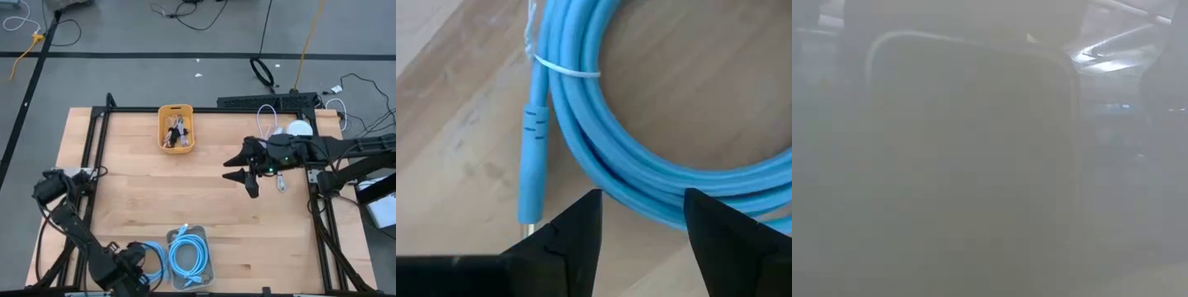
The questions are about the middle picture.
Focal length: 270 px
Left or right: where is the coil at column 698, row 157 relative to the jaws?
right
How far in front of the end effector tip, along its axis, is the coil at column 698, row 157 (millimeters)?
13
